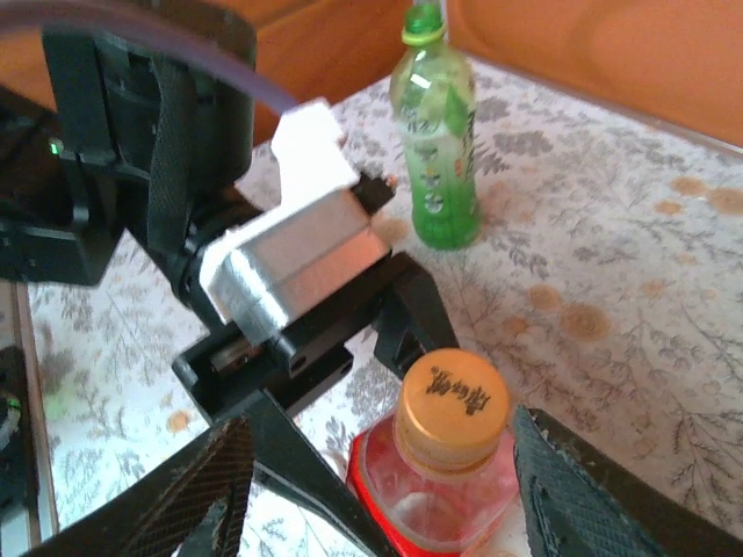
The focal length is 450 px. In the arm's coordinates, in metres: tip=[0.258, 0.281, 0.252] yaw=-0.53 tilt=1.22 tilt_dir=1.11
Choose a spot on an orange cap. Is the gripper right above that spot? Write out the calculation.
Orange cap: at (453, 406)
Where the gripper would land: (420, 518)
Gap right in the image ~ 0.015 m
Gap up in the image ~ 0.014 m
Image right, in the arm's axes = (cos(yaw), sin(yaw)) = (cos(-0.53), sin(-0.53)) = (0.863, -0.506)
Image up, in the arm's axes = (-sin(yaw), cos(yaw)) = (0.506, 0.863)
Move = gap right * image right + gap up * image up = 0.015 * (0.863, -0.506) + 0.014 * (0.506, 0.863) = (0.020, 0.004) m
Target = tip + move = (0.258, 0.281) + (0.020, 0.004) = (0.278, 0.285) m
Length of the move = sqrt(0.020**2 + 0.004**2) = 0.02040 m
Lined up (within 0.02 m)? 0.02040 >= 0.02, so no
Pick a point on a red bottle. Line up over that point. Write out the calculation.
Red bottle: at (432, 472)
Where the gripper would land: (420, 518)
Gap right in the image ~ 0.007 m
Gap up in the image ~ 0.003 m
Image right, in the arm's axes = (cos(yaw), sin(yaw)) = (cos(-0.53), sin(-0.53)) = (0.863, -0.506)
Image up, in the arm's axes = (-sin(yaw), cos(yaw)) = (0.506, 0.863)
Move = gap right * image right + gap up * image up = 0.007 * (0.863, -0.506) + 0.003 * (0.506, 0.863) = (0.008, -0.001) m
Target = tip + move = (0.258, 0.281) + (0.008, -0.001) = (0.266, 0.280) m
Length of the move = sqrt(0.008**2 + (-0.001)**2) = 0.008 m
Lined up already (within 0.02 m)? 0.008 < 0.02, so yes
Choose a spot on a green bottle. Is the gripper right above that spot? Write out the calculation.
Green bottle: at (432, 87)
Where the gripper would land: (420, 518)
Gap right in the image ~ 0.031 m
Gap up in the image ~ 0.287 m
Image right, in the arm's axes = (cos(yaw), sin(yaw)) = (cos(-0.53), sin(-0.53)) = (0.863, -0.506)
Image up, in the arm's axes = (-sin(yaw), cos(yaw)) = (0.506, 0.863)
Move = gap right * image right + gap up * image up = 0.031 * (0.863, -0.506) + 0.287 * (0.506, 0.863) = (0.172, 0.232) m
Target = tip + move = (0.258, 0.281) + (0.172, 0.232) = (0.430, 0.513) m
Length of the move = sqrt(0.172**2 + 0.232**2) = 0.289 m
Lined up (within 0.02 m)? 0.289 >= 0.02, so no
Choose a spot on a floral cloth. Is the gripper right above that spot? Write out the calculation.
Floral cloth: at (597, 289)
Where the gripper would land: (420, 518)
Gap right in the image ~ 0.150 m
Gap up in the image ~ 0.220 m
Image right, in the arm's axes = (cos(yaw), sin(yaw)) = (cos(-0.53), sin(-0.53)) = (0.863, -0.506)
Image up, in the arm's axes = (-sin(yaw), cos(yaw)) = (0.506, 0.863)
Move = gap right * image right + gap up * image up = 0.150 * (0.863, -0.506) + 0.220 * (0.506, 0.863) = (0.241, 0.114) m
Target = tip + move = (0.258, 0.281) + (0.241, 0.114) = (0.499, 0.395) m
Length of the move = sqrt(0.241**2 + 0.114**2) = 0.267 m
Lined up (within 0.02 m)? 0.267 >= 0.02, so no
